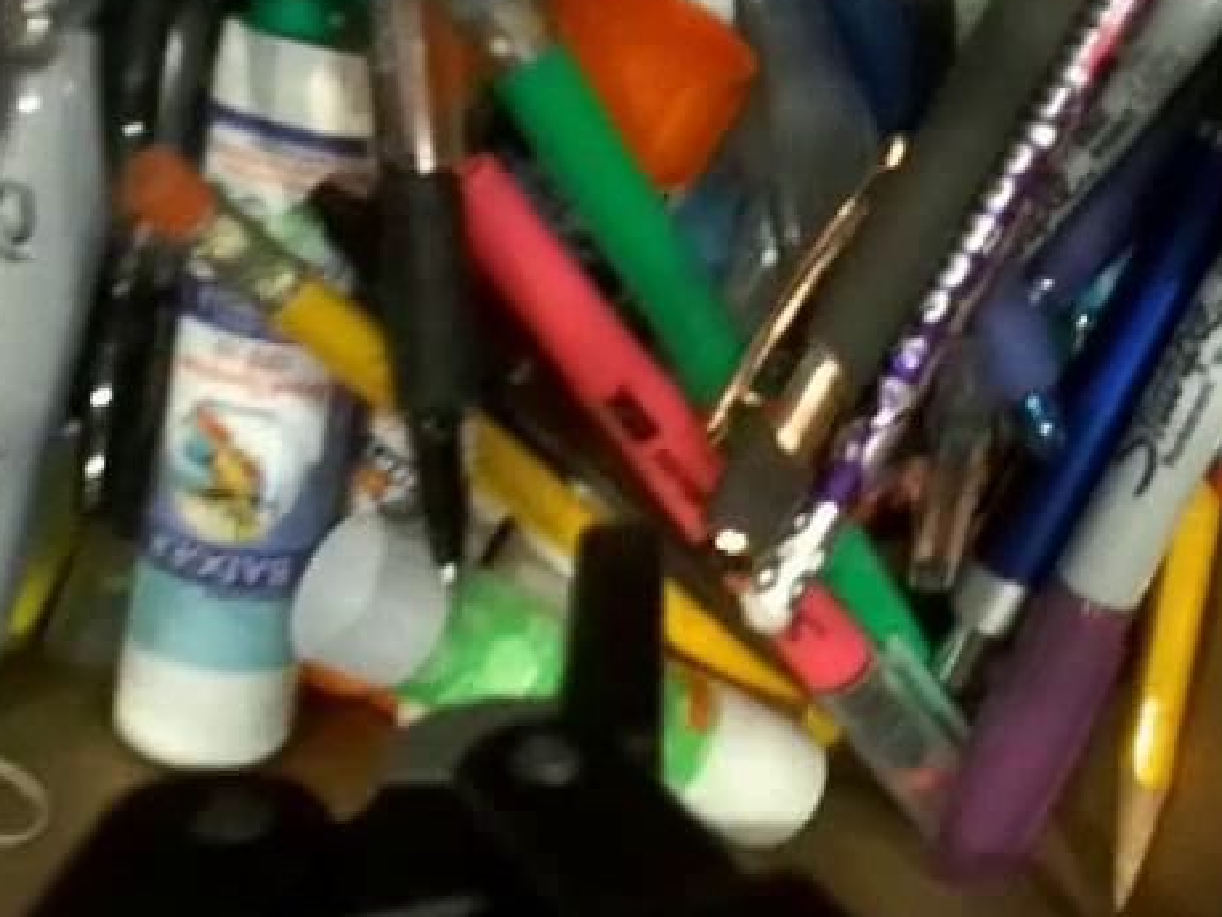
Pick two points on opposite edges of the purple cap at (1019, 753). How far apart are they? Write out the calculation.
True size ≈ 4.5 cm
Opposite edges: (958, 876), (1094, 605)
Apparent size = √((1094 - 958)² + (876 - 605)²) = 303 px
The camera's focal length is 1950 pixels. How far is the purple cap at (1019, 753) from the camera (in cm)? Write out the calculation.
Depth = focal length · true size / apparent size = 1950 · 4.5 / 303 = 29.0 cm
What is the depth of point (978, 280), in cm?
24.0
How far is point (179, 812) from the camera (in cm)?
11.4
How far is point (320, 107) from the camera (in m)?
0.22
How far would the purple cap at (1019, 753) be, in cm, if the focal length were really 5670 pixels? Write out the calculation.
Depth = focal length · true size / apparent size = 5670 · 4.5 / 303 = 84.2 cm
